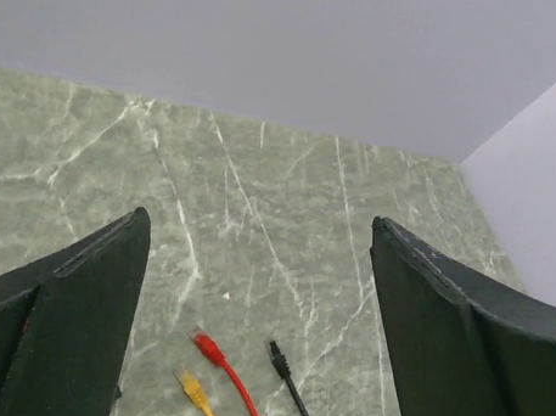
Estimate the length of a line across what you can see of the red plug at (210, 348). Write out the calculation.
True size ≈ 4.4 cm
Endpoints: (194, 332), (225, 364)
Apparent size = √((225 - 194)² + (364 - 332)²) = 45 px
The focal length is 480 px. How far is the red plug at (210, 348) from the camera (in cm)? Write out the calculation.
Distance = focal length · true size / apparent size = 480 · 4.4 / 45 = 46.9 cm
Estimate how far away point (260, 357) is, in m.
0.50
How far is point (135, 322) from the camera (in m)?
0.45
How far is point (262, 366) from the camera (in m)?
0.49
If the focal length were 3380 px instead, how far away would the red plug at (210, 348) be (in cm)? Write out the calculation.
Distance = focal length · true size / apparent size = 3380 · 4.4 / 45 = 330.5 cm
